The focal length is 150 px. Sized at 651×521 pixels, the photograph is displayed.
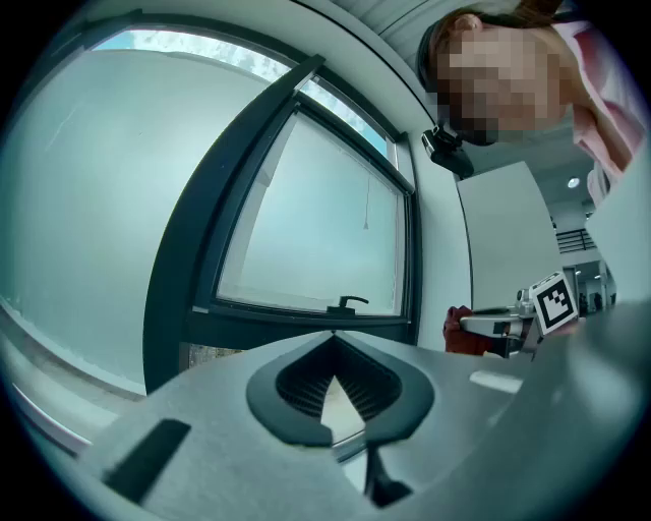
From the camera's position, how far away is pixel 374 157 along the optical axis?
669 millimetres

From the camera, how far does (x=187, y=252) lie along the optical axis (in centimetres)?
22.5

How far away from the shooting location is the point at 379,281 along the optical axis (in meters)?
0.713

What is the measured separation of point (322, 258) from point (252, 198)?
0.298 metres

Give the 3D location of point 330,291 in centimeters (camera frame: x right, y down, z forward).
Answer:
(0.2, 11.8, 53.6)

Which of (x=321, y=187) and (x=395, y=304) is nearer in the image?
(x=321, y=187)

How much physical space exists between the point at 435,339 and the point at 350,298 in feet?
1.681

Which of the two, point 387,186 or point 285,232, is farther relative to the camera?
point 387,186

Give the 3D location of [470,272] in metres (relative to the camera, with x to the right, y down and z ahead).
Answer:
(0.662, 0.066, 0.575)

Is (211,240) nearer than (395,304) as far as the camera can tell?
Yes

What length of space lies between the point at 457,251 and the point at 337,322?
0.688m

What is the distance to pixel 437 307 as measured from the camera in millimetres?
656

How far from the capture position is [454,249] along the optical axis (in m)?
0.661

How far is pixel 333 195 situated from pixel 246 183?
0.354 meters

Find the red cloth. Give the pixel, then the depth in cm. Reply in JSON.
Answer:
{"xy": [458, 332], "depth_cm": 21.0}

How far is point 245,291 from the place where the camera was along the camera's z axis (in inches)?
14.96

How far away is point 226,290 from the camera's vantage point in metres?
0.350

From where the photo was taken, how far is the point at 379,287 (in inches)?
27.86
